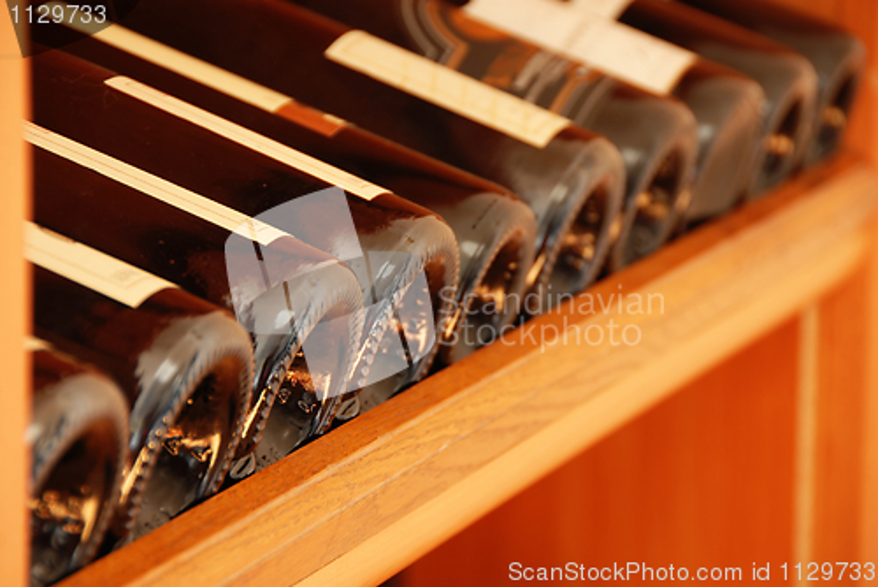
**how far away is the wine bottle at (366, 159) from the camera in this shot
Report lengths in millimeters.**
435mm

**please estimate depth for the wine bottle label at (248, 139)
Report lengths in millimeters.**
414mm

**Tell me how far it is between the wine bottle at (366, 159) and the wine bottle label at (248, 139). Report lengths in millimeters.**
42mm

